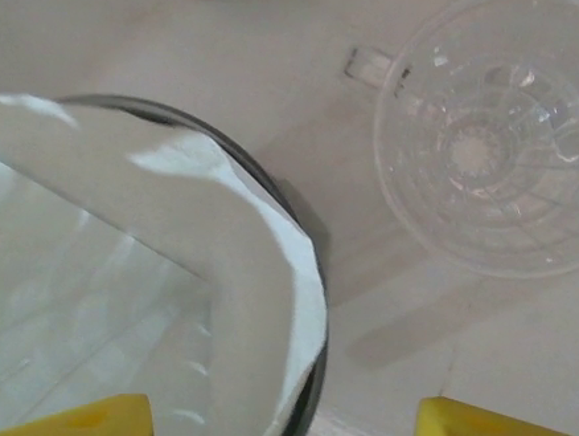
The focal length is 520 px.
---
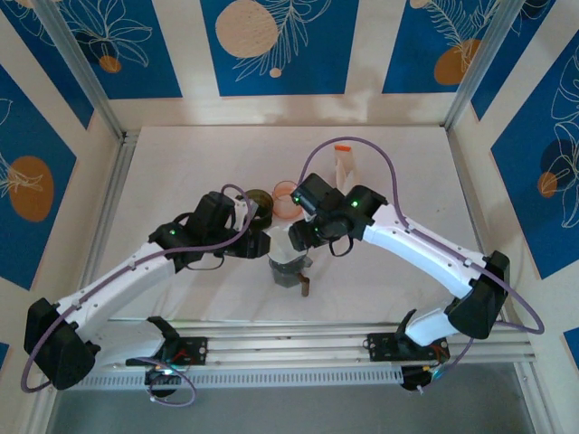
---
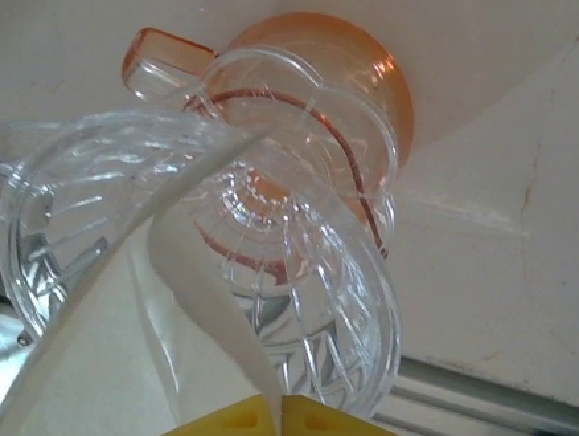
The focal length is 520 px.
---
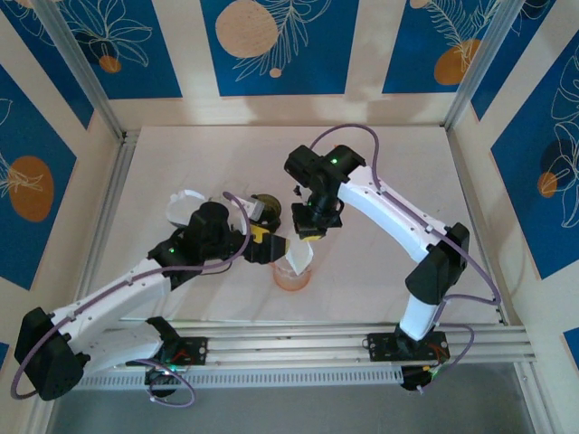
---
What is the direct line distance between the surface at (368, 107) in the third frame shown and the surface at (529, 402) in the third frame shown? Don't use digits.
twenty-one centimetres

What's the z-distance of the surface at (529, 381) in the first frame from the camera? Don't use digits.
twenty-seven centimetres

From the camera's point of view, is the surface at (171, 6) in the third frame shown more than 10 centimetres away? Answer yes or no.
yes

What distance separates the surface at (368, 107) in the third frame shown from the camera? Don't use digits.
twenty-five centimetres

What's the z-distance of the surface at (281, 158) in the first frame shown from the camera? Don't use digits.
twenty-eight centimetres

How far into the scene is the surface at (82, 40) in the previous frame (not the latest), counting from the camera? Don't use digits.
twenty-eight centimetres

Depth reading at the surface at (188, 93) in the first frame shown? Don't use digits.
twenty-nine centimetres

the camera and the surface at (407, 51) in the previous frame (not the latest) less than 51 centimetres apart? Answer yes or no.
yes

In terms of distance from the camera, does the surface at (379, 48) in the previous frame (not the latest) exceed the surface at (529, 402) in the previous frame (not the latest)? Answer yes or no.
no

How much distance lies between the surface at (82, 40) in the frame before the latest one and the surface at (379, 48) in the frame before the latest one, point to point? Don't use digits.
sixteen centimetres

